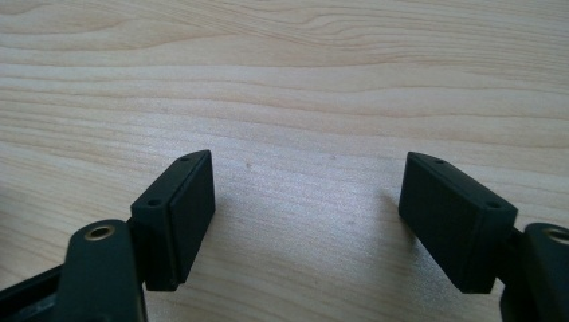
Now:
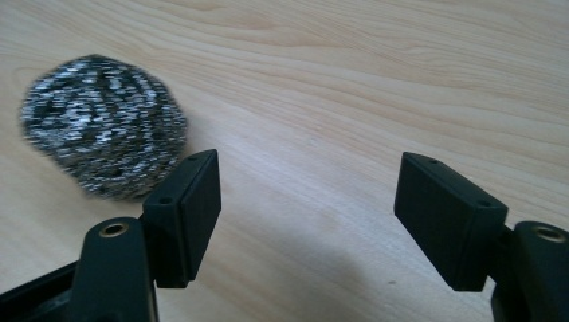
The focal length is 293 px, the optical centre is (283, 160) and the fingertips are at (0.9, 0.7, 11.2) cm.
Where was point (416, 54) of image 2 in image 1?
[320, 26]
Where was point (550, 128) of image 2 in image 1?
[496, 95]
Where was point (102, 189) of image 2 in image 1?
out of view
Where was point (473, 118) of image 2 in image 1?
[404, 103]
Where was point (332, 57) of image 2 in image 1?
[208, 51]
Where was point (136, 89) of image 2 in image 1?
out of view
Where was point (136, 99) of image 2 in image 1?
out of view
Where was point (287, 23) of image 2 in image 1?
[142, 13]
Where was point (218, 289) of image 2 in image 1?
out of view
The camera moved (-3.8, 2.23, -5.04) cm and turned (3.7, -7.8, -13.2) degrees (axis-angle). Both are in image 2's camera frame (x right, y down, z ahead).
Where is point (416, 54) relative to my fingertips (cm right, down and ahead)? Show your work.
In image 1: (320, 26)
Lens distortion: small
With the camera's turn undone = (320, 26) rotated by (-3.7, 7.8, 13.2) degrees = (388, 61)
Parallax in x = 388 − 416 = -28 px
Pixels from centre = 388 − 283 = 105 px
Depth = (focal length × move right − pixels from centre × move ahead) / parallax = (293 × (-3.8) − 105 × (-5.04)) / (-28) = (-1113.4 − (-529.2)) / (-28) = -584.2 / (-28) = 20.9 cm
Right of the camera = (x − centre x) × depth / focal length = (416 − 283) × 20.9 / 293 = 9.5 cm
Down from the camera = (y − centre y) × depth / focal length = (54 − 160) × 20.9 / 293 = -7.6 cm
From the fingertips = (right, down, depth) − fingertips = (9.5, -7.6, 20.9) − (0.9, 0.7, 11.2) = (8.6, -8.3, 9.7) cm
Would closing now pinch that exact spot? no
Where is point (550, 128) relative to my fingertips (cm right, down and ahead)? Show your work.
In image 1: (496, 95)
Lens distortion: small
With the camera's turn undone = (496, 95) rotated by (-3.7, 7.8, 13.2) degrees = (571, 169)
Parallax in y = 169 − 128 = 41 px
Pixels from centre = 169 − 160 = 9 px
Depth = (focal length × move down − pixels from centre × move ahead) / parallax = (293 × 2.23 − 9 × (-5.04)) / 41 = (653.39 − (-45.36)) / 41 = 698.75 / 41 = 17.0 cm
Right of the camera ≈ 15.7 cm
Down from the camera ≈ -1.9 cm
From the fingertips = (right, down, depth) − fingertips = (15.7, -1.9, 17.0) − (0.9, 0.7, 11.2) = (14.8, -2.6, 5.8) cm
Would closing now pinch that exact spot? no
